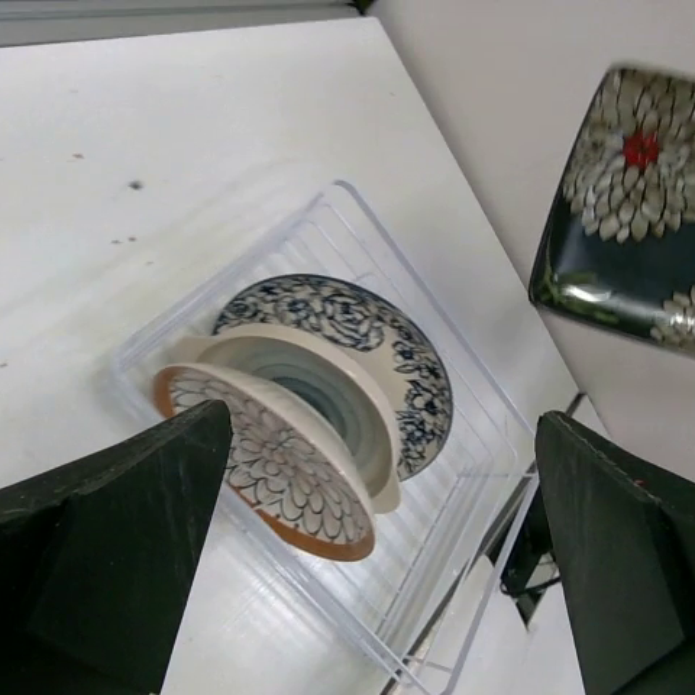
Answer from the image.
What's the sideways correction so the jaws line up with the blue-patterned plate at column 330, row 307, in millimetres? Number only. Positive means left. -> 53
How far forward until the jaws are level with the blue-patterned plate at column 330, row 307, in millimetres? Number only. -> 233
